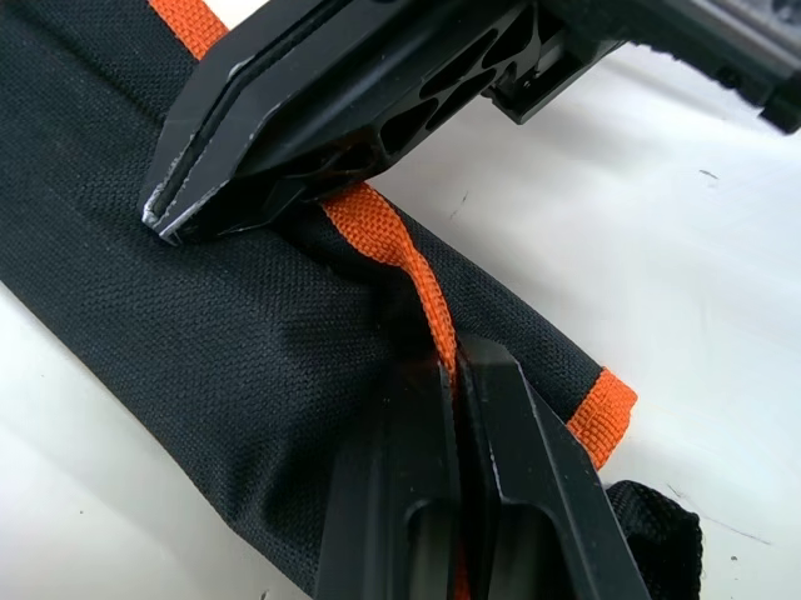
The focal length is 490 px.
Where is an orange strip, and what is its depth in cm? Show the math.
Pixel: (598, 424)
Endpoints: (581, 405), (624, 433)
Size in pixels = sqrt((624 - 581)^2 + (433 - 405)^2) = 51 px
Actual size ≈ 1.0 cm
Distance from the camera = focal length * actual size / size in pixels = 490 * 1.0 / 51 = 9.6 cm
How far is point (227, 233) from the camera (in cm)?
9.2
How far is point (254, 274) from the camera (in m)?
0.09
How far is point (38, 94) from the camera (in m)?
0.10
